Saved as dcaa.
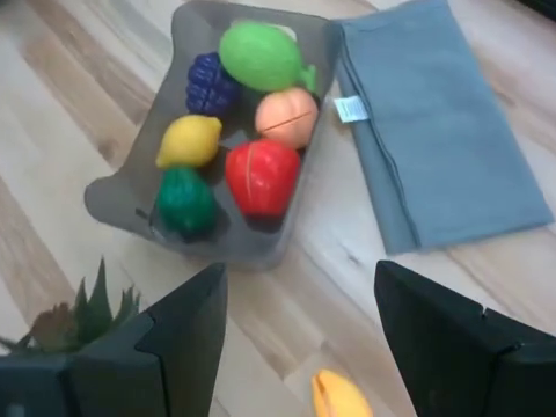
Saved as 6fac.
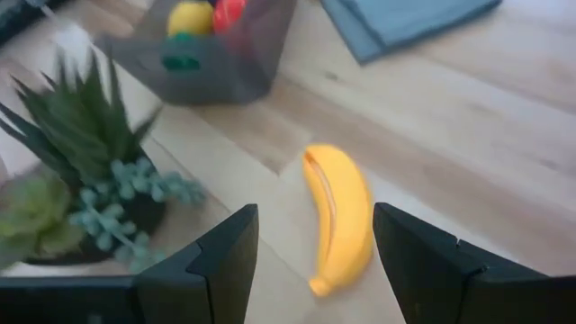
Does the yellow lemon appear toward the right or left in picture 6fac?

Left.

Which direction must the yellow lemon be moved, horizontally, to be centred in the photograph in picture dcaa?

Right.

